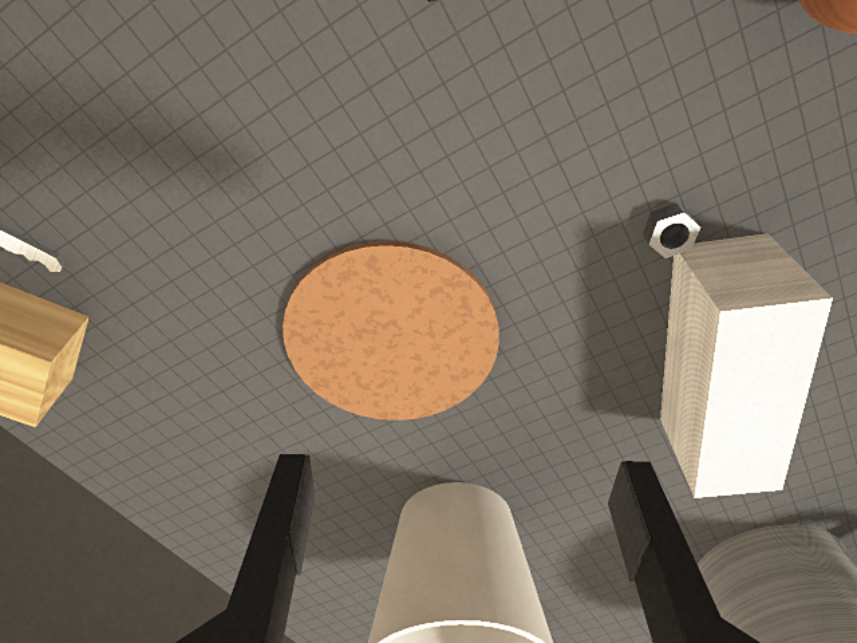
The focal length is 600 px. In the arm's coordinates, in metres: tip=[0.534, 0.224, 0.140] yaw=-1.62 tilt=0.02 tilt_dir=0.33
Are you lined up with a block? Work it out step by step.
Block: at (739, 362)
Where the gripper would land: (451, 225)
Gap right in the image ≈ 0.097 m
Gap up in the image ≈ -0.026 m
Image right, in the arm's axes = (cos(yaw), sin(yaw)) = (cos(-1.62), sin(-1.62)) = (-0.049, -0.999)
Image up, in the arm's axes = (-sin(yaw), cos(yaw)) = (0.999, -0.049)
Move = gap right * image right + gap up * image up = 0.097 * (-0.049, -0.999) + (-0.026) * (0.999, -0.049) = (-0.031, -0.096) m
Goal = tip + move = (0.534, 0.224) + (-0.031, -0.096) = (0.503, 0.128) m
Length of the move = sqrt((-0.031)^2 + (-0.096)^2) = 0.101 m
Lined up (within 0.02 m)? 0.101 >= 0.02, so no
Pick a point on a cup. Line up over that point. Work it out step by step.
Cup: at (458, 574)
Where the gripper would land: (451, 225)
Gap right in the image ≈ 0.009 m
Gap up in the image ≈ -0.135 m
Image right, in the arm's axes = (cos(yaw), sin(yaw)) = (cos(-1.62), sin(-1.62)) = (-0.049, -0.999)
Image up, in the arm's axes = (-sin(yaw), cos(yaw)) = (0.999, -0.049)
Move = gap right * image right + gap up * image up = 0.009 * (-0.049, -0.999) + (-0.135) * (0.999, -0.049) = (-0.135, -0.002) m
Goal = tip + move = (0.534, 0.224) + (-0.135, -0.002) = (0.399, 0.222) m
Length of the move = sqrt((-0.135)^2 + (-0.002)^2) = 0.135 m
Lined up to begin with (within 0.02 m)? 0.135 >= 0.02, so no
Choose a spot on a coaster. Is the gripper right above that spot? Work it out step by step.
Coaster: at (391, 330)
Where the gripper would land: (451, 225)
Gap right in the image ≈ -0.023 m
Gap up in the image ≈ -0.047 m
Image right, in the arm's axes = (cos(yaw), sin(yaw)) = (cos(-1.62), sin(-1.62)) = (-0.049, -0.999)
Image up, in the arm's axes = (-sin(yaw), cos(yaw)) = (0.999, -0.049)
Move = gap right * image right + gap up * image up = -0.023 * (-0.049, -0.999) + (-0.047) * (0.999, -0.049) = (-0.046, 0.025) m
Goal = tip + move = (0.534, 0.224) + (-0.046, 0.025) = (0.488, 0.249) m
Length of the move = sqrt((-0.046)^2 + 0.025^2) = 0.052 m
Lined up (within 0.02 m)? 0.052 >= 0.02, so no
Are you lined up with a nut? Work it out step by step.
Nut: at (675, 241)
Where the gripper would land: (451, 225)
Gap right in the image ≈ 0.083 m
Gap up in the image ≈ -0.002 m
Image right, in the arm's axes = (cos(yaw), sin(yaw)) = (cos(-1.62), sin(-1.62)) = (-0.049, -0.999)
Image up, in the arm's axes = (-sin(yaw), cos(yaw)) = (0.999, -0.049)
Move = gap right * image right + gap up * image up = 0.083 * (-0.049, -0.999) + (-0.002) * (0.999, -0.049) = (-0.006, -0.083) m
Goal = tip + move = (0.534, 0.224) + (-0.006, -0.083) = (0.528, 0.141) m
Length of the move = sqrt((-0.006)^2 + (-0.083)^2) = 0.083 m
Lined up (within 0.02 m)? 0.083 >= 0.02, so no
